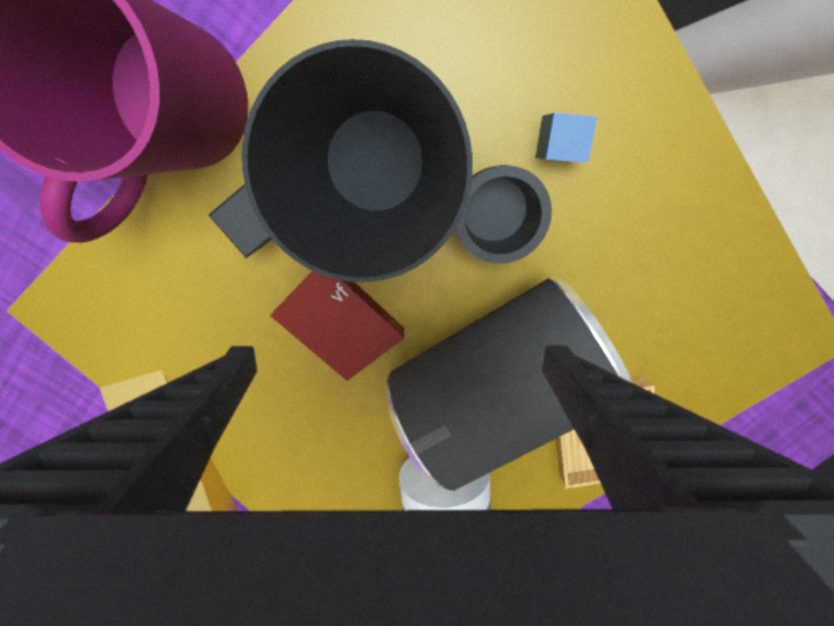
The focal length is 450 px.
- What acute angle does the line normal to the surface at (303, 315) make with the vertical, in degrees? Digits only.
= 17
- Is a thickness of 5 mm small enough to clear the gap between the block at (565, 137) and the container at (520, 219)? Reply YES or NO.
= YES
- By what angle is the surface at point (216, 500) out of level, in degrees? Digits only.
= 89
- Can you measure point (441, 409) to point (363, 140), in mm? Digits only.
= 144
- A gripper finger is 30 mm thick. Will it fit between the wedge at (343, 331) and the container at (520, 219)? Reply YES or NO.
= YES
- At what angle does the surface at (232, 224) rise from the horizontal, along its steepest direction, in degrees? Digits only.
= 0
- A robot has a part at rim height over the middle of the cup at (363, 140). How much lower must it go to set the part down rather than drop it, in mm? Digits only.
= 87
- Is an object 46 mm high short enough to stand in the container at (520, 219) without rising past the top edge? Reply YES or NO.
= NO
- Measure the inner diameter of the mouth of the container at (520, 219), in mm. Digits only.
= 39
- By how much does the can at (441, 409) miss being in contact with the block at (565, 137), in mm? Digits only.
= 58
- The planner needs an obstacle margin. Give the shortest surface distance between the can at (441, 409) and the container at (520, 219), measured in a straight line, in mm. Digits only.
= 16
